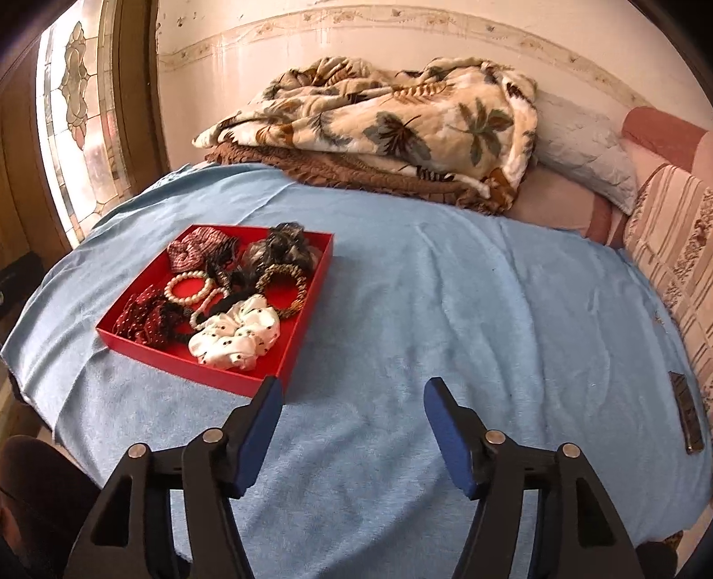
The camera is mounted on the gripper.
- The white dotted scrunchie at pixel (236, 336) to the dark red dotted bow at pixel (142, 320), how far? (in centimeters)
- The actual distance between the white dotted scrunchie at pixel (236, 336) and the dark red dotted bow at pixel (142, 320) is close to 13.2 centimeters.
- whats closer to the camera the folded leaf-print blanket at pixel (394, 124) or the grey scrunchie at pixel (281, 248)
- The folded leaf-print blanket at pixel (394, 124) and the grey scrunchie at pixel (281, 248) differ in depth, and the closer of them is the grey scrunchie.
- How far from the blue cloth at pixel (448, 313) is the grey scrunchie at pixel (281, 248)? (in centimeters)
- The straight-line distance between the grey scrunchie at pixel (281, 248) and the blue cloth at pixel (448, 313) is 21.0 centimeters.
- In this image, is the blue cloth at pixel (448, 313) over 73 centimeters away from the camera?
- no
- Let me know the depth of the red checked scrunchie at pixel (196, 250). (in centimeters)
- The camera sees the red checked scrunchie at pixel (196, 250) at a depth of 32.9 centimeters.
- Distance of the white dotted scrunchie at pixel (236, 336) from the lens? (in centimeters)
- The camera is separated from the white dotted scrunchie at pixel (236, 336) by 21.2 centimeters.
- how far is it pixel (529, 329) to the red checked scrunchie at pixel (196, 250)
(in centimeters)
- Pixel (529, 329) and the red checked scrunchie at pixel (196, 250) sit about 44.7 centimeters from each other.
